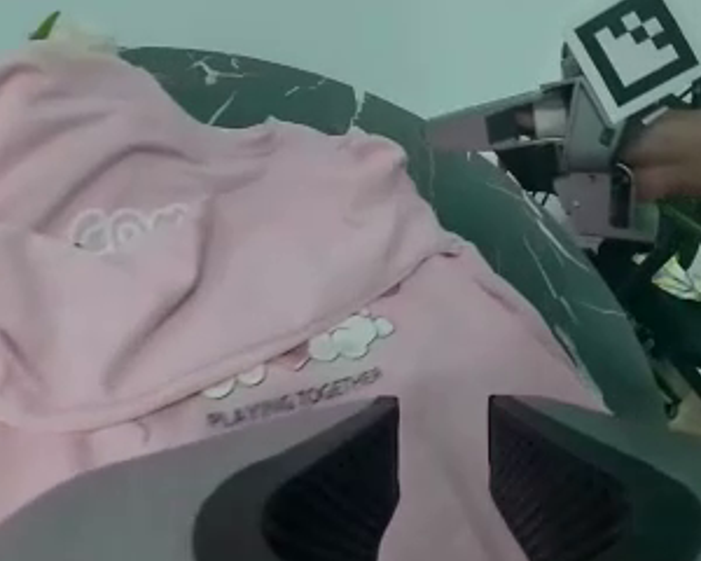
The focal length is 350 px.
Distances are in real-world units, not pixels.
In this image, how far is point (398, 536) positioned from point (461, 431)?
0.065 m

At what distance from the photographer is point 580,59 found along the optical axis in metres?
0.139

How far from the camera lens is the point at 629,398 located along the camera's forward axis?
22.5cm

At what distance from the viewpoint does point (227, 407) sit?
16.6 centimetres

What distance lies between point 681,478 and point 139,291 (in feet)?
0.760

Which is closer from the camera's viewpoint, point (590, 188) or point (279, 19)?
point (590, 188)

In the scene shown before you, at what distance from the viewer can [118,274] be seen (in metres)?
0.194

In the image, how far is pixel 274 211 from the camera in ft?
0.890

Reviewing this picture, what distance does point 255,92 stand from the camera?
0.422 m

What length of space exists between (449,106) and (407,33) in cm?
28.2

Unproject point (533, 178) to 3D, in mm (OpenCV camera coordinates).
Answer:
(139, -77, 237)

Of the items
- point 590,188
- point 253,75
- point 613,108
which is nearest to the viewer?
point 613,108

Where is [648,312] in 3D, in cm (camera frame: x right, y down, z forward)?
(88.2, 12.9, 83.4)

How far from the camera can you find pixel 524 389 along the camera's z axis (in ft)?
0.648

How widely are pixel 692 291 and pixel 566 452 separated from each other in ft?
4.275

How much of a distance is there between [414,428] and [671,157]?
228 millimetres

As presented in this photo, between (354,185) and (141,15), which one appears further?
(141,15)

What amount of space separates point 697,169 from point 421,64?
0.852 meters

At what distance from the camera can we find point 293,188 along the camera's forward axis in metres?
0.288

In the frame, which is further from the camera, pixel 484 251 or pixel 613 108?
pixel 484 251

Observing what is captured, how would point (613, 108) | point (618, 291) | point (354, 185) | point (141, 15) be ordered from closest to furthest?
point (613, 108) < point (354, 185) < point (141, 15) < point (618, 291)

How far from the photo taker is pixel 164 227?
22.7 cm

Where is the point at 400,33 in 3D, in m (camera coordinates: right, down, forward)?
(0.101, -0.613, 0.747)
